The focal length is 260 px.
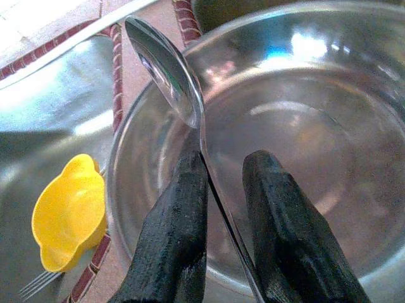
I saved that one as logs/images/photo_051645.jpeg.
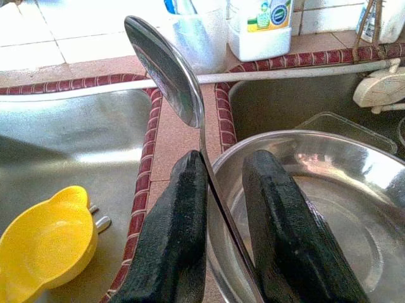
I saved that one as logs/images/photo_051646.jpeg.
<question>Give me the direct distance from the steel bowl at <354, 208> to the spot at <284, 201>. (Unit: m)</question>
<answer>Approximately 0.146 metres</answer>
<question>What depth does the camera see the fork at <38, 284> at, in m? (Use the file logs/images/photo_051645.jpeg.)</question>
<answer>Approximately 0.341 metres</answer>
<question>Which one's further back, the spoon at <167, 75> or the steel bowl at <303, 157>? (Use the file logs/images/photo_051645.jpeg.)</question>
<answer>The steel bowl</answer>
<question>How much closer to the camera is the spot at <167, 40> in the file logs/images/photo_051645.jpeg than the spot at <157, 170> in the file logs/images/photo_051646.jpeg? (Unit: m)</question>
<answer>0.110 metres</answer>
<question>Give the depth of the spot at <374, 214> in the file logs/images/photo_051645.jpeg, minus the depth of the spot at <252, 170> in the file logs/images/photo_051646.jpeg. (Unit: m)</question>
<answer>0.038 metres</answer>
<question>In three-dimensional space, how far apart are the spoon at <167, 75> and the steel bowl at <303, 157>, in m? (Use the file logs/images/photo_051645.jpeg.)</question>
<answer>Approximately 0.093 metres</answer>
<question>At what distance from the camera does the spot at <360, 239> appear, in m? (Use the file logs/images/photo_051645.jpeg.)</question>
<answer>Approximately 0.121 metres</answer>
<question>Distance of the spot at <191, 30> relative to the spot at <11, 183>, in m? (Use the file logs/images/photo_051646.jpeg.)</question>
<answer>Approximately 0.391 metres</answer>
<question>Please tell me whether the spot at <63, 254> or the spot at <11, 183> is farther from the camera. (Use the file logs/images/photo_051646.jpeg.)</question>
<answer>The spot at <11, 183></answer>
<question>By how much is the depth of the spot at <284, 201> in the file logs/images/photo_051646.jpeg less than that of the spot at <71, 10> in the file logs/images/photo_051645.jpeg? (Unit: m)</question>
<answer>0.289 metres</answer>
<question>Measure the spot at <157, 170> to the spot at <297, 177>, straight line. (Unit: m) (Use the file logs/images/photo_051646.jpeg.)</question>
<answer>Approximately 0.115 metres</answer>
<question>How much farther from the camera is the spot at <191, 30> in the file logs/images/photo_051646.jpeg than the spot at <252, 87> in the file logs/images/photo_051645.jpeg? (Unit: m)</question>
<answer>0.110 metres</answer>
